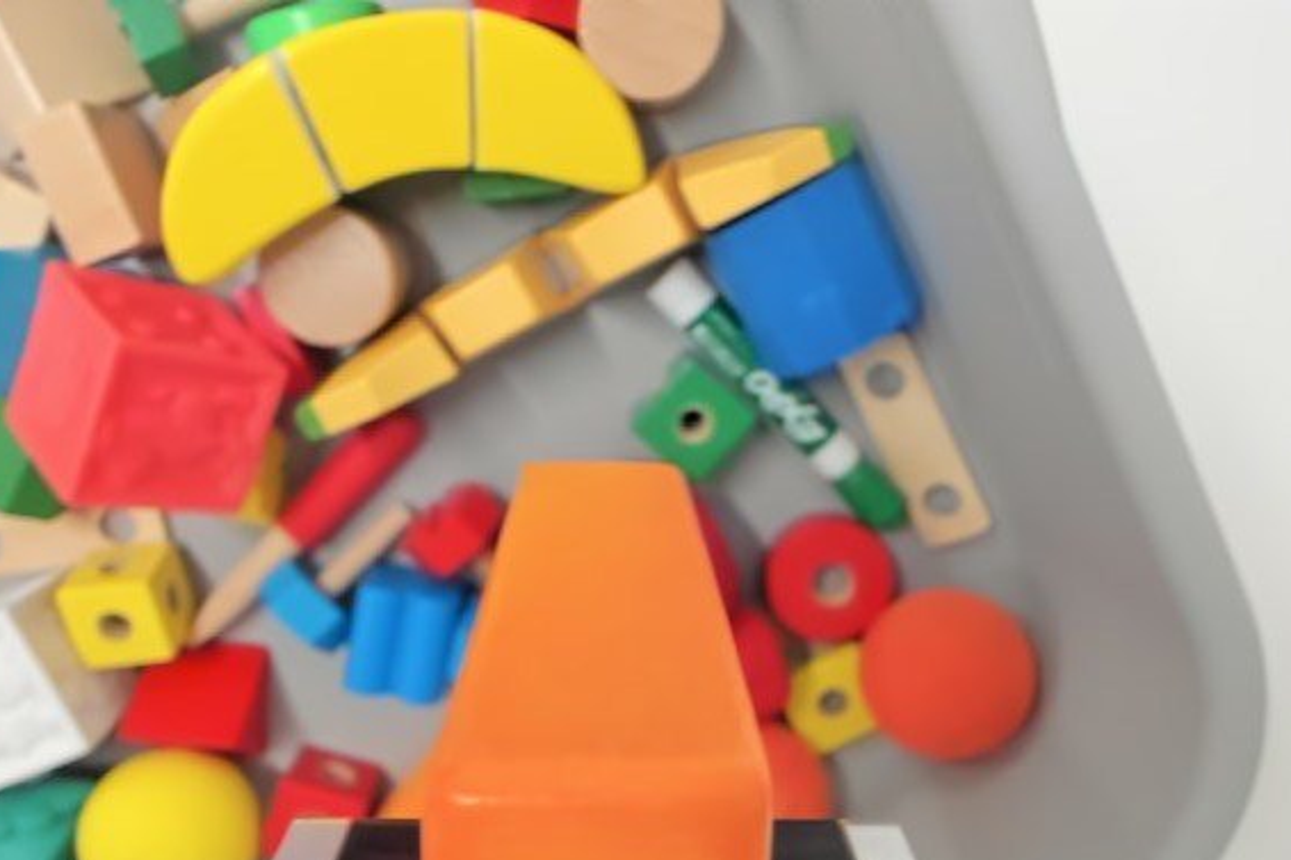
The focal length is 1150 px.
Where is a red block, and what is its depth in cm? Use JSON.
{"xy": [329, 785], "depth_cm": 42.7}
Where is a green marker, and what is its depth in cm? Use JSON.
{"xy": [683, 295], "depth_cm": 38.9}
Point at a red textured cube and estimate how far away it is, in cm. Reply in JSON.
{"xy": [147, 393], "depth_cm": 33.6}
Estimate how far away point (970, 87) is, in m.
0.286
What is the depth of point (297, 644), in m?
0.439
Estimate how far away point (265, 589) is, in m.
0.408
